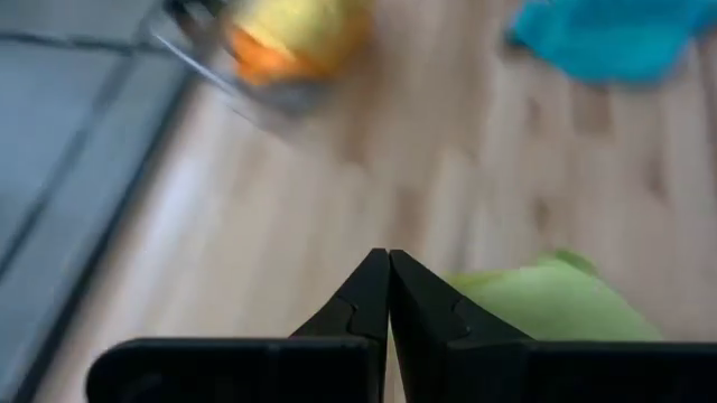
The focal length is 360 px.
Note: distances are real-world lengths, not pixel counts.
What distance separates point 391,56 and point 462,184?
20.6 centimetres

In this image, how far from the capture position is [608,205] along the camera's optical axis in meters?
0.359

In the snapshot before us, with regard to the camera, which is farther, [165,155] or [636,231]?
[165,155]

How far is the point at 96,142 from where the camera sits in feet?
5.921

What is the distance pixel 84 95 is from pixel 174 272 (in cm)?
211.7

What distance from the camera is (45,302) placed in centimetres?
149.5

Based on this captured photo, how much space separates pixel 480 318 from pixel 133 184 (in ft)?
1.653

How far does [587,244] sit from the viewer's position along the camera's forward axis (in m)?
0.348

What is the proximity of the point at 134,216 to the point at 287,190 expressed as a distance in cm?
19.5

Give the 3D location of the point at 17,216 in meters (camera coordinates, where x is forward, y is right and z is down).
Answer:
(1.702, -1.629, 0.056)

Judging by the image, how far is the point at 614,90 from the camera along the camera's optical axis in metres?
0.408

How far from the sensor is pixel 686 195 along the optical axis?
35.1 centimetres

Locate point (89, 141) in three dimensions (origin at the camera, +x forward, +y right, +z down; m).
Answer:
(1.817, -1.377, -0.321)

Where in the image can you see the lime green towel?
(549,296)

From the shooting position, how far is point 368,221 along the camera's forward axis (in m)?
0.393

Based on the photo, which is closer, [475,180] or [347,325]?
[347,325]

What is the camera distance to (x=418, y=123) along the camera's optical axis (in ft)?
1.414

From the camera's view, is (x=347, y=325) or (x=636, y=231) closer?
(x=347, y=325)
